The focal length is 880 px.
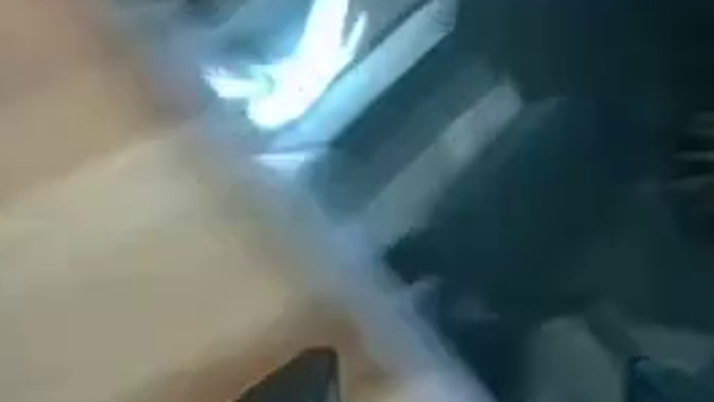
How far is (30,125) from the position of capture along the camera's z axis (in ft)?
0.331

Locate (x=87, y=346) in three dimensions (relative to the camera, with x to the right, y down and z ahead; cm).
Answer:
(-3.2, 1.7, 10.5)

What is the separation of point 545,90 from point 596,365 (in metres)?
0.044

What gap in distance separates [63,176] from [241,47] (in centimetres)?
2.6

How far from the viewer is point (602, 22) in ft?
0.422

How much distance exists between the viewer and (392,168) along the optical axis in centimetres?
11.8

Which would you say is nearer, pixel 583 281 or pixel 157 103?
pixel 157 103

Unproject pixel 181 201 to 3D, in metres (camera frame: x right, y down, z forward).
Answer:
(-0.021, 0.000, 0.108)

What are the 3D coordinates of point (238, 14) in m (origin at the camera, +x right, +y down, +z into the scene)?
(-0.014, -0.022, 0.107)

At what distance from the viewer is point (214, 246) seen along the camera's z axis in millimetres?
111

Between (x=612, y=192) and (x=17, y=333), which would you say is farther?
(x=612, y=192)

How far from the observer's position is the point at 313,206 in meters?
0.114

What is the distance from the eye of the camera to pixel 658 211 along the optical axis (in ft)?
0.446

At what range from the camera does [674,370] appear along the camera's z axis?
3.82 inches

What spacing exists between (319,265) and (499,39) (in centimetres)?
4.0

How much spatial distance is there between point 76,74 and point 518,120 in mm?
59

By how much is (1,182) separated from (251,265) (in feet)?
0.101

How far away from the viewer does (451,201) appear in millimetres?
122

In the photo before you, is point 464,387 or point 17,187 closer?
point 17,187

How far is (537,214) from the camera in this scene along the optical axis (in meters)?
0.127
